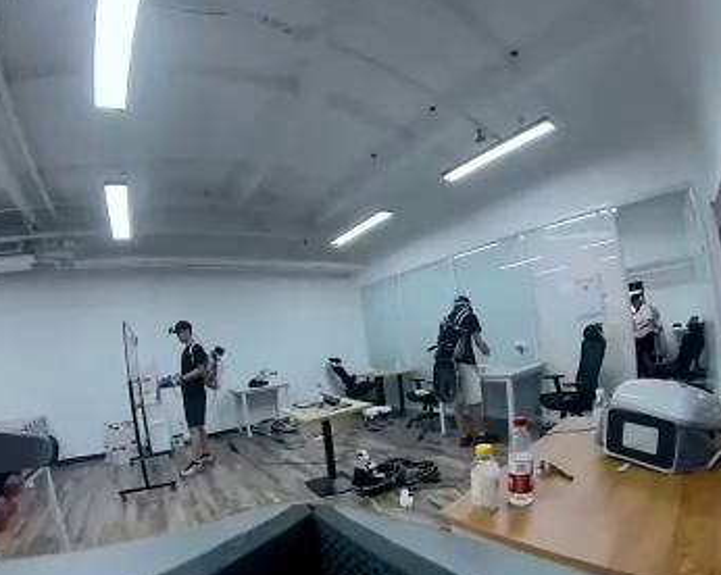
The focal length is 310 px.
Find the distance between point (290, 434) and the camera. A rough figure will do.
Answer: 4.23 m
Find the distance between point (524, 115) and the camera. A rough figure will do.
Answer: 3.41 m
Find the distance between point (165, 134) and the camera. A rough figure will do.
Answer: 3.03 m
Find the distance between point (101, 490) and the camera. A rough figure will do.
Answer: 2.21 m
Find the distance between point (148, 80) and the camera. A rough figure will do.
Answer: 2.31 m
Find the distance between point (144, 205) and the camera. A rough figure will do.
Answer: 4.14 m
